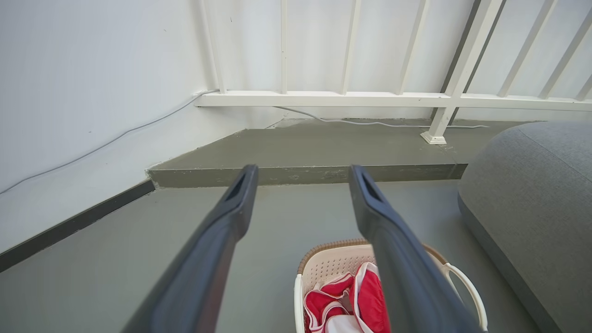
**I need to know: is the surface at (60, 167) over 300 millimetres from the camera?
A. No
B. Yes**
B.

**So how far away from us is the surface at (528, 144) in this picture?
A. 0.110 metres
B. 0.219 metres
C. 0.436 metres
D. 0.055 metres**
C.

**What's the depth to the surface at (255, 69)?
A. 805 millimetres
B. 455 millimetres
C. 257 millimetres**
A.

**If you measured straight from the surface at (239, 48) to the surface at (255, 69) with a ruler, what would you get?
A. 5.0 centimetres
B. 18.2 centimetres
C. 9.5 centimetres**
C.

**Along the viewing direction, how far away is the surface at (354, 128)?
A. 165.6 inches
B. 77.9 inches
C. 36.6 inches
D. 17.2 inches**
C.

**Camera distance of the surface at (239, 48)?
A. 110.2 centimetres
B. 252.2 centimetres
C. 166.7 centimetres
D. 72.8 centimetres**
D.

